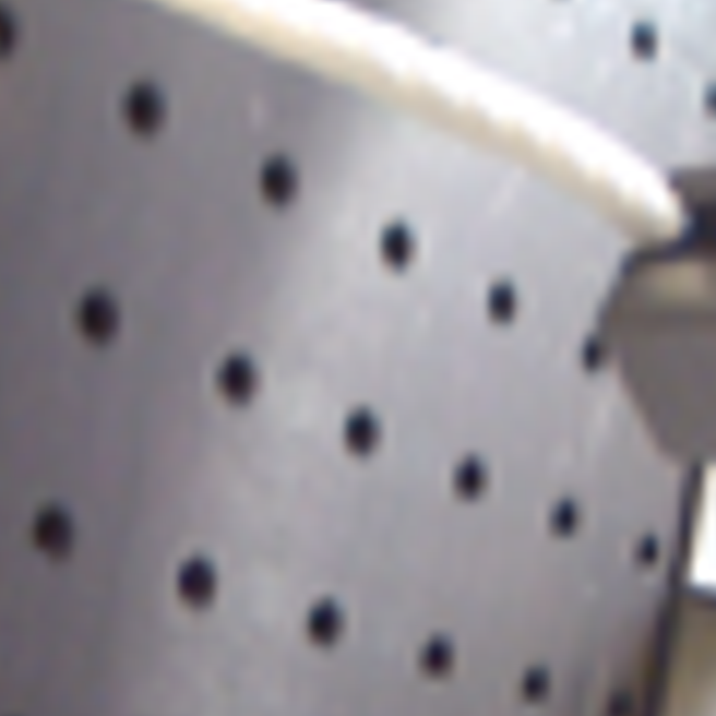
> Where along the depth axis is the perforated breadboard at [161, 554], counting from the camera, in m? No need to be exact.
0.19 m
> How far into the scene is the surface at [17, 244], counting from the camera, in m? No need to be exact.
0.18 m
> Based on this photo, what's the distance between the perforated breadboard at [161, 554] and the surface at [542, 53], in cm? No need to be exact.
10 cm
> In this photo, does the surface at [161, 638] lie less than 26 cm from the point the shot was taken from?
Yep
